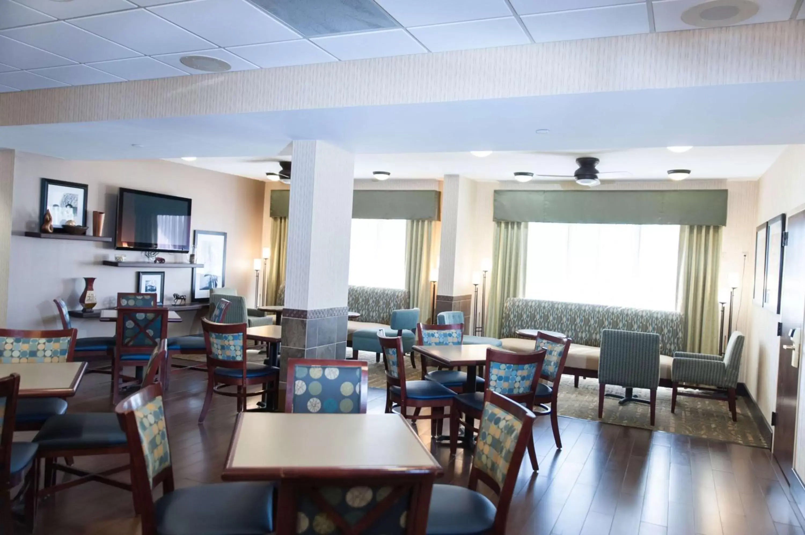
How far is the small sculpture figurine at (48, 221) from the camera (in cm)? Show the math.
Edge pixels: (47, 209), (47, 233)
Real size ~ 28.1 cm
Size in pixels = 233 - 209 = 24 px
Focal length ~ 590 px
Depth = focal length * real size / size in pixels = 590 * 28.1 / 24 = 690.8 cm
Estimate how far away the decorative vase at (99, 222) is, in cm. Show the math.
Edge pixels: (98, 211), (98, 236)
Real size ~ 32.9 cm
Size in pixels = 236 - 211 = 25 px
Depth = focal length * real size / size in pixels = 590 * 32.9 / 25 = 776.4 cm
